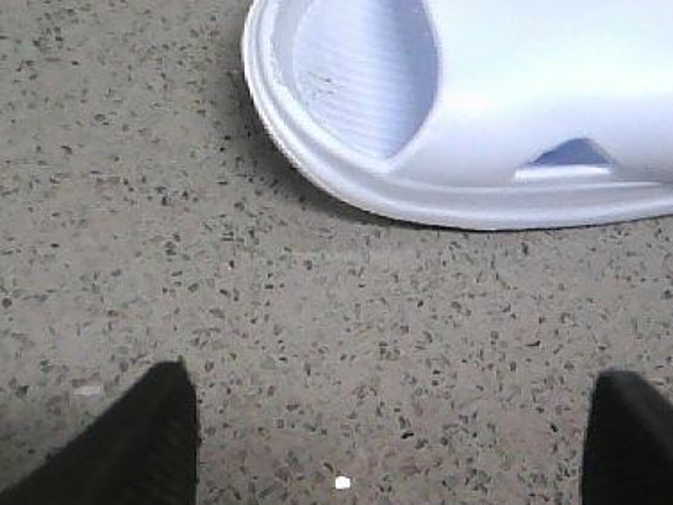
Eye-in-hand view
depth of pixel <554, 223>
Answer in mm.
About 263mm from the camera.

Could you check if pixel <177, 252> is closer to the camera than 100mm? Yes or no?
no

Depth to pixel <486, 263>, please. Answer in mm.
Approximately 260mm.

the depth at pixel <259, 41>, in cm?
That's 23.2cm.

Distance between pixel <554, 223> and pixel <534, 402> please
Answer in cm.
approx 5.4cm

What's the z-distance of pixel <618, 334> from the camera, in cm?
Its depth is about 26.2cm.

